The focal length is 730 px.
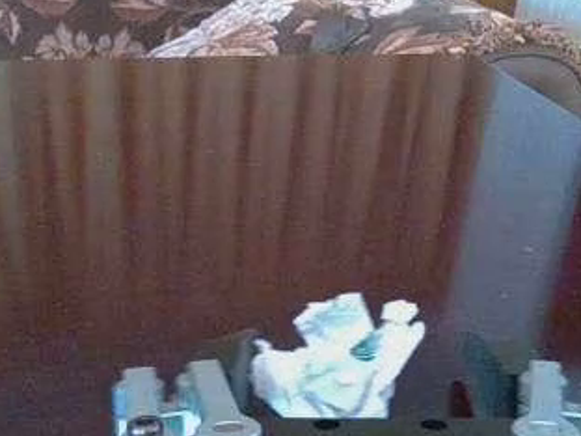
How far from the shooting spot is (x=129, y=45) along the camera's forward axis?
1.284 metres

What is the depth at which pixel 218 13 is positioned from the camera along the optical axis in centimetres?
120.5

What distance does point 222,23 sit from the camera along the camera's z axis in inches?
45.07

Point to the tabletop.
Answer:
(21, 218)

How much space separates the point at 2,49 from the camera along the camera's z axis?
1220mm

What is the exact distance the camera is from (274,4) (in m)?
1.103

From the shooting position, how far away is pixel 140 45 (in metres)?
1.289

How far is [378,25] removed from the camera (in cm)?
103.9
